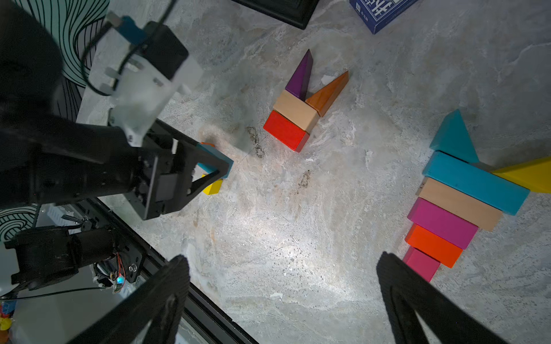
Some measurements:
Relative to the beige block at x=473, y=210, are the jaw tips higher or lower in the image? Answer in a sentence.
In the image, the jaw tips appear lower than the beige block at x=473, y=210.
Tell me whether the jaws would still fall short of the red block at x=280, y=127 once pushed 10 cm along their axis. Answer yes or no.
yes
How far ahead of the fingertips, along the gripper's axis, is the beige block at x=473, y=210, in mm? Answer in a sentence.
Along the gripper's pointing direction, the beige block at x=473, y=210 lies ahead of the fingertips by 112 mm.
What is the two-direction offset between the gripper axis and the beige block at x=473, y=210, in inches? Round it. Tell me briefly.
It's 8 in to the right and 2 in down.
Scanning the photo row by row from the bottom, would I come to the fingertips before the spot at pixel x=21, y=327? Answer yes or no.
No.
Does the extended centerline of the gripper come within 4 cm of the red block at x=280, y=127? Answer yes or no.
yes
